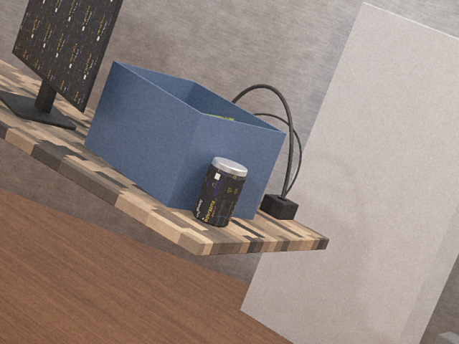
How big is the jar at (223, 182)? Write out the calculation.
Physical span ≈ 14.7 cm
Edges: (208, 223), (232, 160)
Apparent span = sqrt((232 - 208)^2 + (223 - 160)^2) = 67 px
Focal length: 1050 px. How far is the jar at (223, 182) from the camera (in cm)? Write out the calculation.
Distance = focal length * physical span / apparent span = 1050 * 14.7 / 67 = 230.4 cm
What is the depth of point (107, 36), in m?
2.43
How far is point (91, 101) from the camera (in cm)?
479.2
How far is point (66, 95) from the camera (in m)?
2.56
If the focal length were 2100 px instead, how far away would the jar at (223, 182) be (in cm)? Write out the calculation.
Distance = focal length * physical span / apparent span = 2100 * 14.7 / 67 = 460.7 cm
